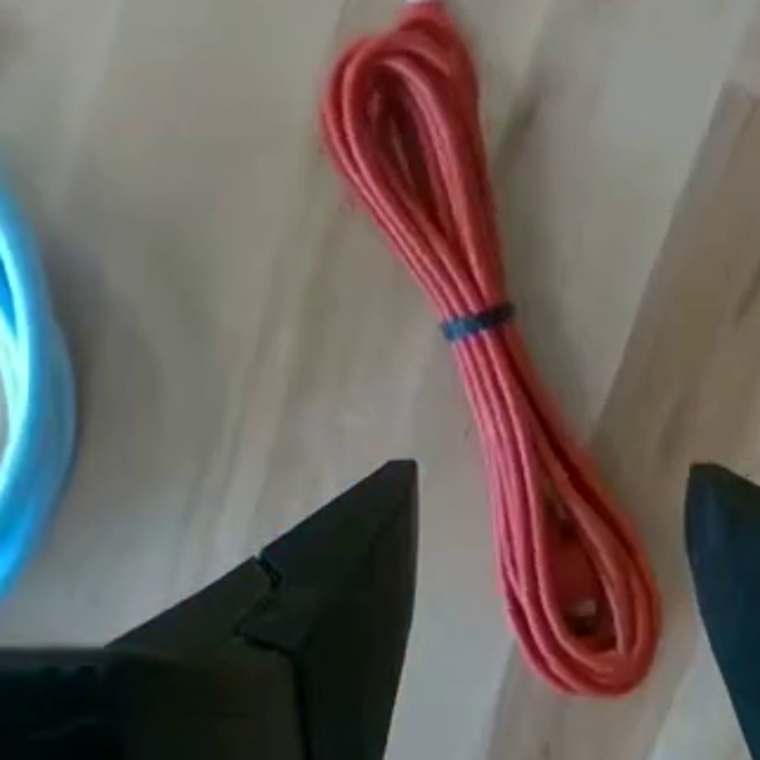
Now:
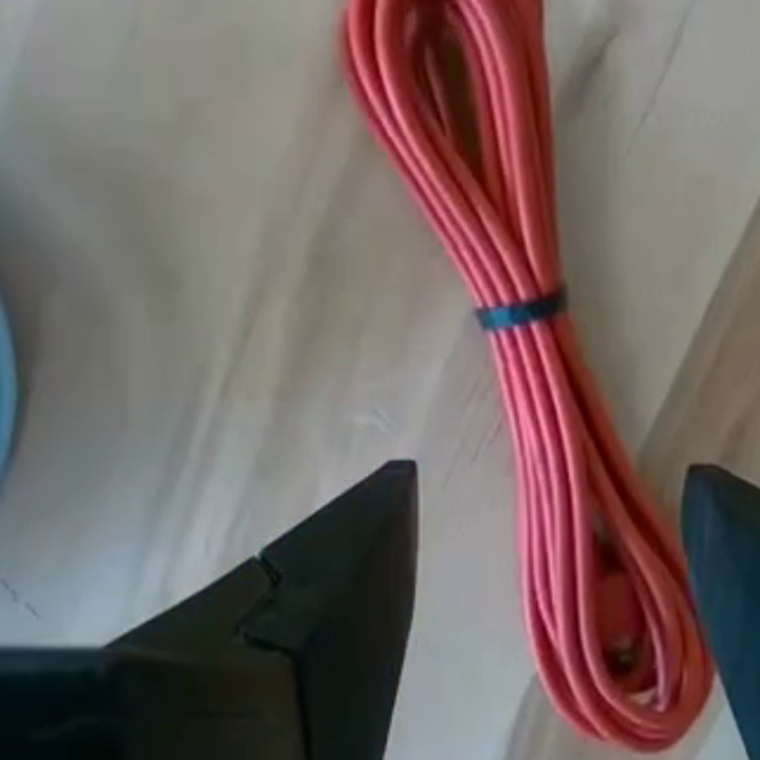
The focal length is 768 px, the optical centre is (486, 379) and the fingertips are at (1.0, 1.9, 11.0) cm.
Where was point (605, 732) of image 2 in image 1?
[574, 684]
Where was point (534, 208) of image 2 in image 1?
[479, 242]
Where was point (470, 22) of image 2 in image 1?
[420, 105]
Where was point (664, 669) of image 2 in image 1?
[620, 626]
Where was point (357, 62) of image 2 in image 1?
[333, 137]
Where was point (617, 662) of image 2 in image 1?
[580, 625]
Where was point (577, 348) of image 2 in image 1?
[523, 350]
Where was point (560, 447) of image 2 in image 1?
[515, 435]
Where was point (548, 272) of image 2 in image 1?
[495, 291]
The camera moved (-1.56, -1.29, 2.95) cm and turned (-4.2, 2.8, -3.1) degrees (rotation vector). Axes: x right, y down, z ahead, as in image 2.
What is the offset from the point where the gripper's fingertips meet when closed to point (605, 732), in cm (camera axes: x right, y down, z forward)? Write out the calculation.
Same point in image 1: (574, 684)
Lens distortion: small
Without the rotation = (574, 684) rotated by (4.2, -2.8, 3.1) degrees = (520, 623)
Shift in y = 623 - 732 = -109 px
Pixels from centre = 623 - 379 = 244 px
Depth = (focal length × move down - pixels from centre × move ahead) / shift = (768 × (-1.29) - 244 × 2.95) / (-109) = (-990.72 - 719.8) / (-109) = -1710.52 / (-109) = 15.7 cm
Right of the camera = (x - centre x) × depth / focal length = (605 - 486) × 15.7 / 768 = 2.4 cm
Down from the camera = (y - centre y) × depth / focal length = (732 - 379) × 15.7 / 768 = 7.2 cm
Offset = (right, down, depth) - fingertips = (2.4, 7.2, 15.7) - (1.0, 1.9, 11.0) = (1.4, 5.3, 4.7) cm
Between the fingers? no
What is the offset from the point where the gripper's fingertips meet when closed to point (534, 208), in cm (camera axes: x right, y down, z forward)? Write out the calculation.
Same point in image 1: (479, 242)
Lens distortion: small
Without the rotation = (479, 242) rotated by (4.2, -2.8, 3.1) degrees = (450, 182)
Shift in x = 450 - 534 = -84 px
Pixels from centre = 450 - 486 = -36 px
Depth = (focal length × move right - pixels from centre × move ahead) / shift = (768 × (-1.56) - (-36) × 2.95) / (-84) = (-1198.08 - (-106.2)) / (-84) = -1091.88 / (-84) = 13.0 cm
Right of the camera = (x - centre x) × depth / focal length = (534 - 486) × 13.0 / 768 = 0.8 cm
Down from the camera = (y - centre y) × depth / focal length = (208 - 379) × 13.0 / 768 = -2.9 cm
Offset = (right, down, depth) - fingertips = (0.8, -2.9, 13.0) - (1.0, 1.9, 11.0) = (-0.2, -4.8, 2.0) cm
Between the fingers? no
